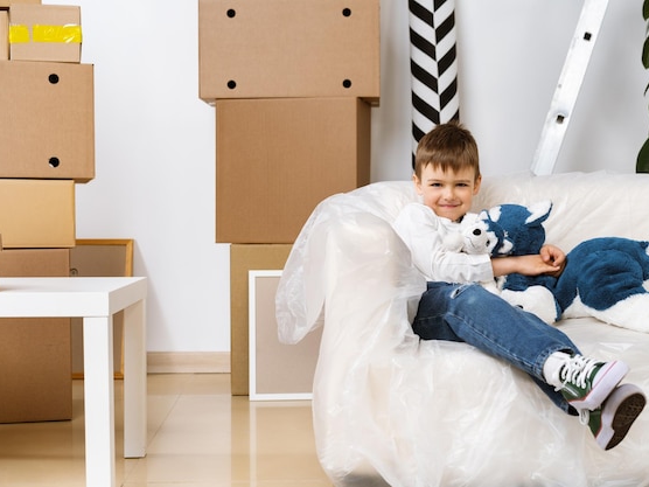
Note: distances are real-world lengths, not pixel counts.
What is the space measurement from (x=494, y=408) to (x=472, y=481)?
0.43 feet

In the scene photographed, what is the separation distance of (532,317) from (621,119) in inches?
63.7

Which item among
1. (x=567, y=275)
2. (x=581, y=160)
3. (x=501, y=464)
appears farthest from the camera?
(x=581, y=160)

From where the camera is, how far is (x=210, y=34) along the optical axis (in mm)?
2539

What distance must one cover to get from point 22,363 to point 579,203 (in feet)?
4.88

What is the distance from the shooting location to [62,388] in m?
2.29

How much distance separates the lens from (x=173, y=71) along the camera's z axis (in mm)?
2993

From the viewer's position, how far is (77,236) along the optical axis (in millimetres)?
2993

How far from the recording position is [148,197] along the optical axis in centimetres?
301

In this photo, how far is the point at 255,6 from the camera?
2.53 metres

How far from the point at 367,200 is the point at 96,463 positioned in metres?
0.90

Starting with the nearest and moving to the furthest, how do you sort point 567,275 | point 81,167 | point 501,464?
point 501,464
point 567,275
point 81,167

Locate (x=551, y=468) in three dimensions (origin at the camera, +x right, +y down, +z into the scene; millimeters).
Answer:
(391, 388, 1485)

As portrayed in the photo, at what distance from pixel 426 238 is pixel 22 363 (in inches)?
44.2

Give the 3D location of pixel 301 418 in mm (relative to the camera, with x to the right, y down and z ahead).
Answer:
(-62, 476, 2352)

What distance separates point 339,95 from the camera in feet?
8.31

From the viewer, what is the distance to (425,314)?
172 cm

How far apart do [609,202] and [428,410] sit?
0.93 metres

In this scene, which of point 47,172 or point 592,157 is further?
point 592,157

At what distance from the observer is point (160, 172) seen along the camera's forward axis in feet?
9.87

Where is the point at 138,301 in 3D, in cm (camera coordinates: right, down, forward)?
(-43, 14, 203)

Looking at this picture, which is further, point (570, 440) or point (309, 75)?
point (309, 75)

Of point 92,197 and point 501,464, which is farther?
point 92,197
